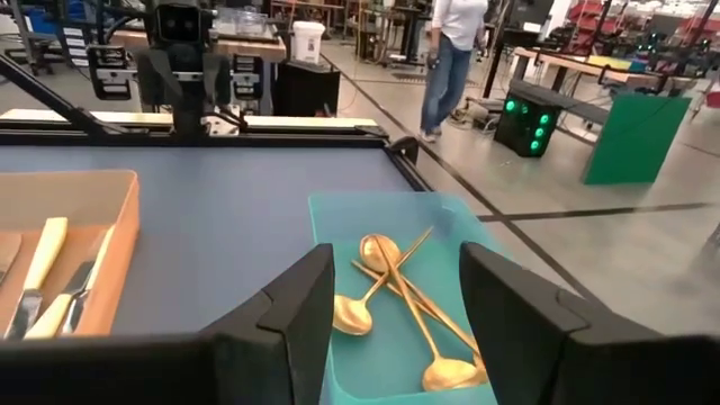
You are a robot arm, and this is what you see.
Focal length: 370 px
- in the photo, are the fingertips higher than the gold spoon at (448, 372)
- Yes
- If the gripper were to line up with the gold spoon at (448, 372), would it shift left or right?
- Right
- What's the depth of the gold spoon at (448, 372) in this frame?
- Roughly 282 mm
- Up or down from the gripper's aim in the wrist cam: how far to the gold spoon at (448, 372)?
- Down: 166 mm
